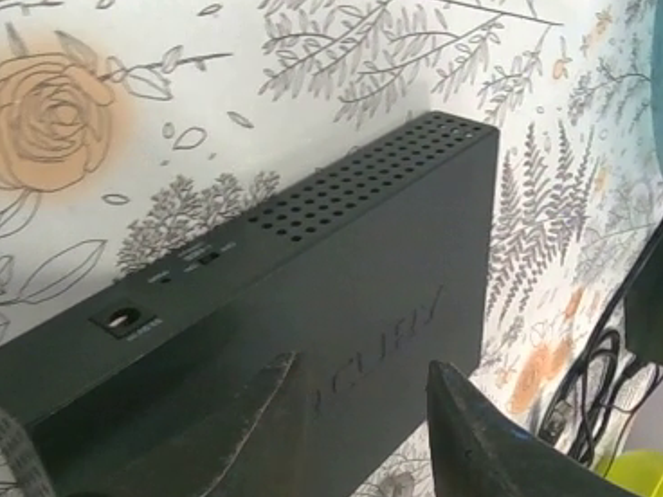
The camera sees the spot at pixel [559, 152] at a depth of 33 centimetres.
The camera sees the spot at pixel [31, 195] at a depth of 14 centimetres.
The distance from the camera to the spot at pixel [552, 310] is 39 centimetres.
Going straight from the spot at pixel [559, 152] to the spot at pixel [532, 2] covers 9 centimetres.
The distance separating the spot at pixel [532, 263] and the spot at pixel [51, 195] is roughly 26 centimetres.
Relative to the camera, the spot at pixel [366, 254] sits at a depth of 18 centimetres.
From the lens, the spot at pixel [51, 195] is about 14 centimetres away.
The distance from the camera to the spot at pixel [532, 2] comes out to 26 centimetres.
